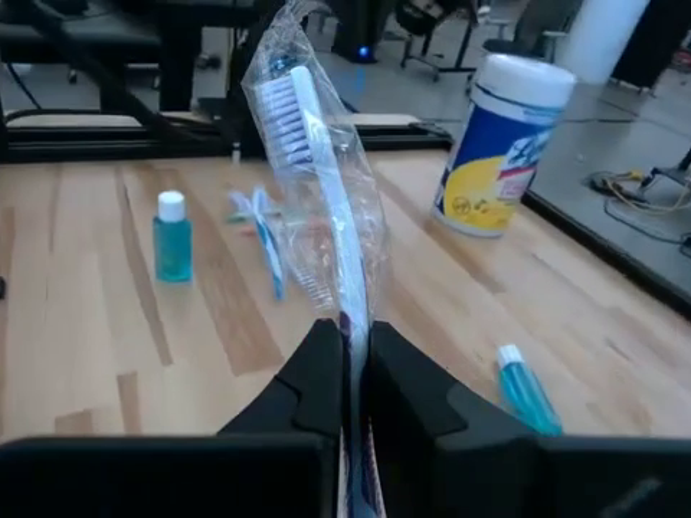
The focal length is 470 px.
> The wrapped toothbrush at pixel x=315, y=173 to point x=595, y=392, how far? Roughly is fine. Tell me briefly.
The distance of the wrapped toothbrush at pixel x=315, y=173 from point x=595, y=392 is about 44 cm.
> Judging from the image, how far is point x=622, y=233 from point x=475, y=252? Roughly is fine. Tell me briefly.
In the real scene, point x=622, y=233 and point x=475, y=252 are separated by 282 cm, point to point.
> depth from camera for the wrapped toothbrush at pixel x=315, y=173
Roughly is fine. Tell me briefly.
From the viewpoint of this photo, the wrapped toothbrush at pixel x=315, y=173 is 11 cm away.
